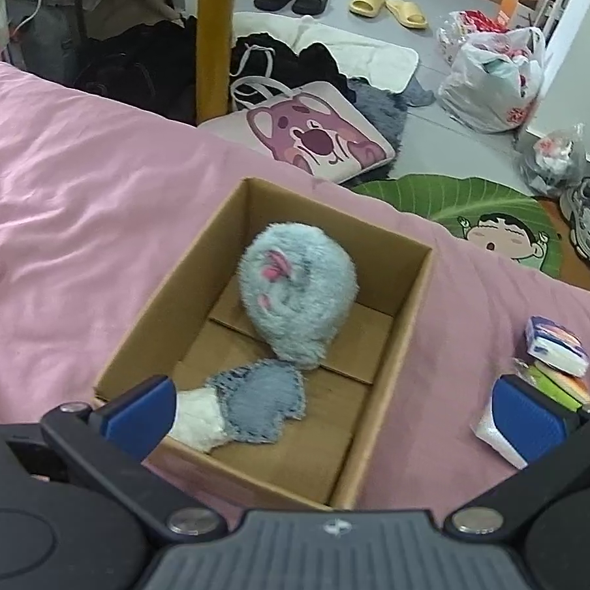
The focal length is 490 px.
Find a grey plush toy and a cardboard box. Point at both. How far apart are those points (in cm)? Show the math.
Grey plush toy: pixel (299, 285), depth ≈ 34.0 cm
Cardboard box: pixel (194, 329), depth ≈ 36.3 cm
Offset in the image plane ≈ 9.1 cm
Depth offset = 36.3 - 34.0 = 2.3 cm
Straight-line distance = √(offset in the image plane² + depth offset²) = √(9.1² + 2.3²) = 9.4 cm
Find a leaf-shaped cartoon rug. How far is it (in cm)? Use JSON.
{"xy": [491, 215], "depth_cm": 117.1}
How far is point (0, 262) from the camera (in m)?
0.369
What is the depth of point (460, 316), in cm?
42.2
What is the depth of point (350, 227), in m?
0.357
